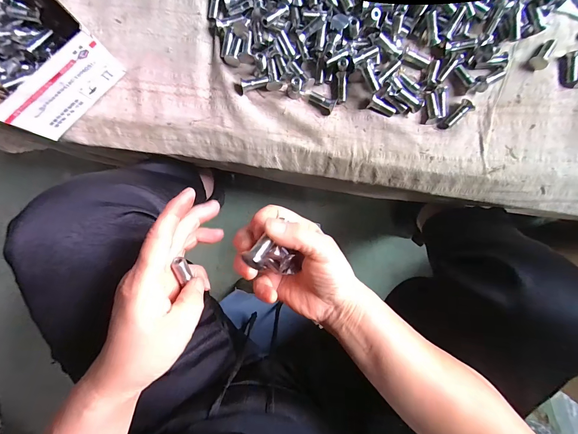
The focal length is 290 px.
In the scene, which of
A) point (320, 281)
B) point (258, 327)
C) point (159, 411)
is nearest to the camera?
point (320, 281)

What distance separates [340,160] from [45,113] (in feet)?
1.13

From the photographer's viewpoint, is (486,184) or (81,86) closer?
(81,86)

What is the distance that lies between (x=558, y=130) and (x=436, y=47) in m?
0.19

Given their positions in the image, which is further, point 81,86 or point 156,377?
point 81,86

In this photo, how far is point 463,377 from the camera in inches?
9.63

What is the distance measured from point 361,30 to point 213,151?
0.24 m

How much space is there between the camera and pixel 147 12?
0.37 meters

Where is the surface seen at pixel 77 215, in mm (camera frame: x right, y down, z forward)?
(-167, -1, 229)

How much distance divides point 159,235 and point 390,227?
54.4 centimetres

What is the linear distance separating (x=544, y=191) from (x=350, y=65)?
303 millimetres

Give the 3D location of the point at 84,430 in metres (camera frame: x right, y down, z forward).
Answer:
(-0.136, 0.142, 0.193)

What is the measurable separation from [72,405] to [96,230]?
12.3cm

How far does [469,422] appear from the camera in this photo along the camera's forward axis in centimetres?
22.3

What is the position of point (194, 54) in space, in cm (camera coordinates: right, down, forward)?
(-12.0, -20.7, 36.9)

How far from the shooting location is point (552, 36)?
361 millimetres

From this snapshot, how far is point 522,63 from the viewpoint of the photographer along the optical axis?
363 mm

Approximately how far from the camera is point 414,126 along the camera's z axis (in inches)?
14.32

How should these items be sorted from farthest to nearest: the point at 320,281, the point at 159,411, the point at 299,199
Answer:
the point at 299,199, the point at 159,411, the point at 320,281

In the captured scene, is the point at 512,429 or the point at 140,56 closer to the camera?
the point at 512,429

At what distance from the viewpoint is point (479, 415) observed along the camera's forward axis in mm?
225

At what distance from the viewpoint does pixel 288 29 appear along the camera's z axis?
35.6cm

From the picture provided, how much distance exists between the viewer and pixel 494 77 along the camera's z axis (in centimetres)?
35.8
